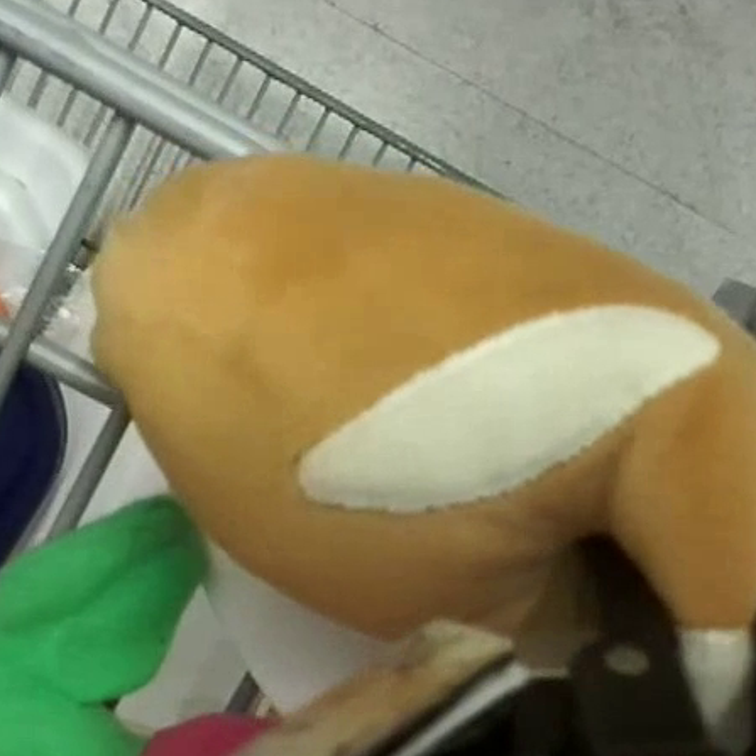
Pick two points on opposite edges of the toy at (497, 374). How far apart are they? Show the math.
True span: about 5.8 cm
Opposite edges: (380, 638), (562, 230)
Apparent span = sqrt((562 - 380)^2 + (638 - 230)^2) = 447 px
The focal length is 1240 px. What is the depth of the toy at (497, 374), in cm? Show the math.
Distance from the camera = focal length * true span / apparent span = 1240 * 5.8 / 447 = 16.1 cm
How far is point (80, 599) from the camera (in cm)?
19.6
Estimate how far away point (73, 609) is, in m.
0.20
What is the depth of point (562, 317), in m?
0.15
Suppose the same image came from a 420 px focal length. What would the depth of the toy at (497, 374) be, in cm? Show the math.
Distance from the camera = focal length * true span / apparent span = 420 * 5.8 / 447 = 5.4 cm
